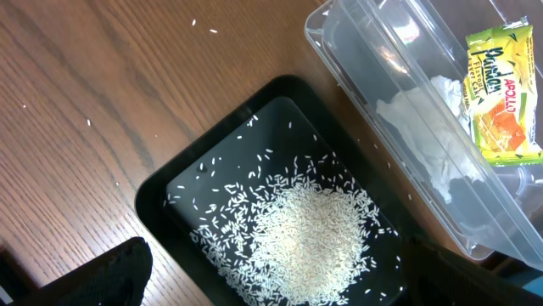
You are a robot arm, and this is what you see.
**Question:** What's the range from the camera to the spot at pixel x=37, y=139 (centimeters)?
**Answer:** 25.6 centimeters

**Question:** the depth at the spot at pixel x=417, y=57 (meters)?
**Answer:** 0.316 meters

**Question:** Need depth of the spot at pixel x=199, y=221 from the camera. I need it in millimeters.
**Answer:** 270 millimeters

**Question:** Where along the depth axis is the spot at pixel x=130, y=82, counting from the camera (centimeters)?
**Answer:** 26.9 centimeters

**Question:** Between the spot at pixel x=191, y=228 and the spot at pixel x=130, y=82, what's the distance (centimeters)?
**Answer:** 15.5 centimeters

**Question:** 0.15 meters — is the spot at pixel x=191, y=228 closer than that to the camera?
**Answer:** nope

